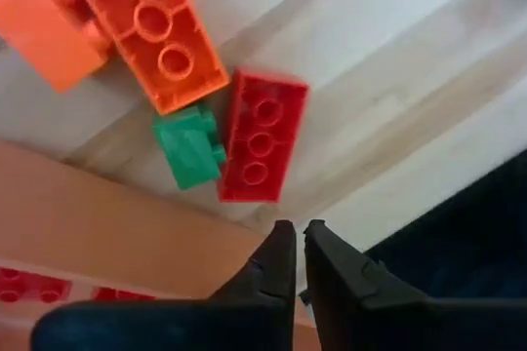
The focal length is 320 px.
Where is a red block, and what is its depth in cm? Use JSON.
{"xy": [267, 103], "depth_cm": 14.0}
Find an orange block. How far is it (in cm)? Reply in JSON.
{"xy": [155, 28], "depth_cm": 11.3}
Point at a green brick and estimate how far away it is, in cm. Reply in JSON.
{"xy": [185, 130], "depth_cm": 12.8}
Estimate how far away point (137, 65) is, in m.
0.12
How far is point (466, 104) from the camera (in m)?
0.20
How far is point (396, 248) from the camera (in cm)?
25.9
